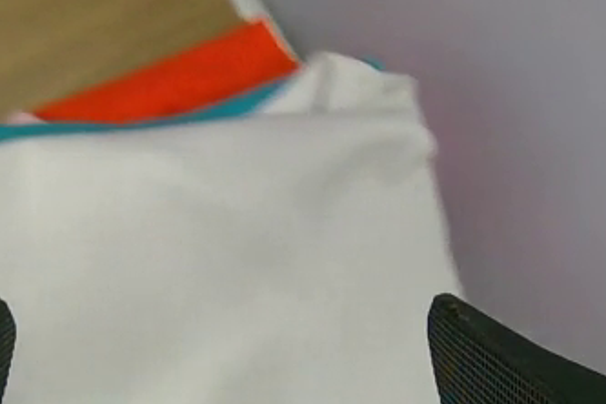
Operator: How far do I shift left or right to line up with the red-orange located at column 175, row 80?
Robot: 25 mm to the left
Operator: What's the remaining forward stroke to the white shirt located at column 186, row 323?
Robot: ~63 mm
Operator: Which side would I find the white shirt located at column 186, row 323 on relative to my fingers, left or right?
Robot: Left
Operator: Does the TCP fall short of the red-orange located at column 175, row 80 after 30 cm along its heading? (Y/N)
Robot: N
